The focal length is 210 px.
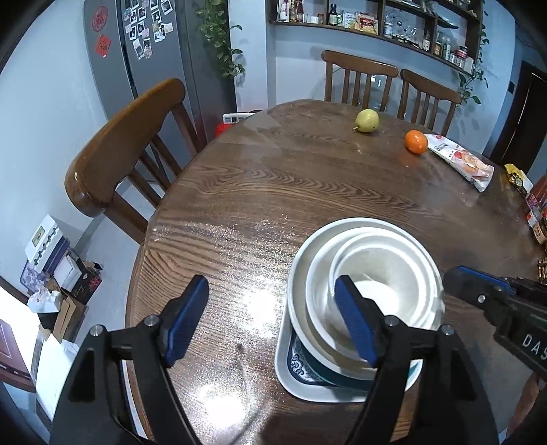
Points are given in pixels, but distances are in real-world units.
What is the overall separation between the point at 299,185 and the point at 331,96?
1004 millimetres

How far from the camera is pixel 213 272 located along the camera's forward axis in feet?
0.752

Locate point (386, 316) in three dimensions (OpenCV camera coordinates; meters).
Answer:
(0.048, 0.039, 0.074)

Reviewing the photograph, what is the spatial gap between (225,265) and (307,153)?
255mm

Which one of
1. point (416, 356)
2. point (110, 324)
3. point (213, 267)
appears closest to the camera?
point (416, 356)

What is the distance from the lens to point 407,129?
481 mm

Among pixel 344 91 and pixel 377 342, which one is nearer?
pixel 377 342

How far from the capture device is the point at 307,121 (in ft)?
1.536

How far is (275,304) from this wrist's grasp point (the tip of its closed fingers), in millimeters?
90

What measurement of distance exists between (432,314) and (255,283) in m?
0.176

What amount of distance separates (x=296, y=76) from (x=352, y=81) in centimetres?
40.6

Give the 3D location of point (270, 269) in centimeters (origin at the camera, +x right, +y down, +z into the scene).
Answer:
(-0.4, 5.1, 23.2)

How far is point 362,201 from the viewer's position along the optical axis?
0.296 meters

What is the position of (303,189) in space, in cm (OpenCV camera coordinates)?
(4.3, -5.3, 31.2)

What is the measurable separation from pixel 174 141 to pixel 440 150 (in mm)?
1262

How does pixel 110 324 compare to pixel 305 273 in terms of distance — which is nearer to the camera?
pixel 305 273

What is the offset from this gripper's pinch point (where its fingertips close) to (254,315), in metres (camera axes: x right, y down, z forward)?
(-0.020, 0.058, 0.068)

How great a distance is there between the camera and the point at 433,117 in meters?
0.897

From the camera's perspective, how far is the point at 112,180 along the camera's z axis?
234mm

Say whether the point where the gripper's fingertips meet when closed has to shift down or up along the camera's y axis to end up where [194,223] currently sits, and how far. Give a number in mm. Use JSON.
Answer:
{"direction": "up", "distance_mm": 36}

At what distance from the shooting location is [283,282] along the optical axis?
8.74 inches

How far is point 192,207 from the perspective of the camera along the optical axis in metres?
0.292

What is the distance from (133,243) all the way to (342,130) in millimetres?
1333

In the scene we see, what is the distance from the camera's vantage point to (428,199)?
303mm

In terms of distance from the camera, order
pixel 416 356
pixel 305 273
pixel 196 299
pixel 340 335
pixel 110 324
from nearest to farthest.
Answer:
pixel 416 356 → pixel 196 299 → pixel 340 335 → pixel 305 273 → pixel 110 324

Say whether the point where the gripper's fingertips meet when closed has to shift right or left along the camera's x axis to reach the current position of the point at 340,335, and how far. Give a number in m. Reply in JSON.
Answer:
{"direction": "right", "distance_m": 0.044}

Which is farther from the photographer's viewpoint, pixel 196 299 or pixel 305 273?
pixel 305 273
